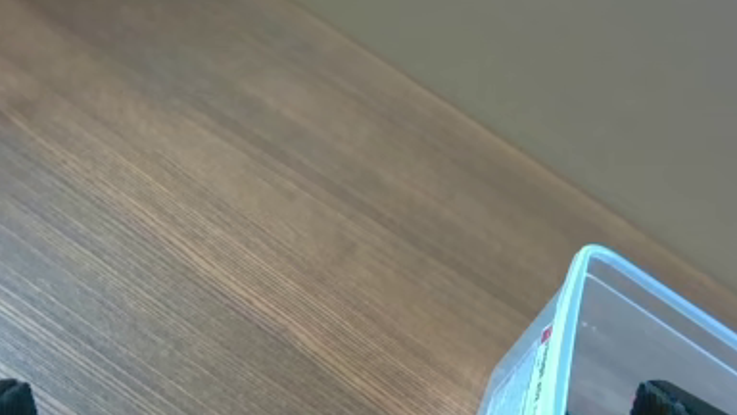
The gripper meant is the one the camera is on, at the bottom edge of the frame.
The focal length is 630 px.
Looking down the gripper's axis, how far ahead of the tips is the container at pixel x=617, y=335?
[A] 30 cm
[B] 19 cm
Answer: B
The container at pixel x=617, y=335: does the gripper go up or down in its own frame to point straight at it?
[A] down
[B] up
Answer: A
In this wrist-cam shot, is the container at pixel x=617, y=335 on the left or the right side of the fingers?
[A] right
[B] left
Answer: A
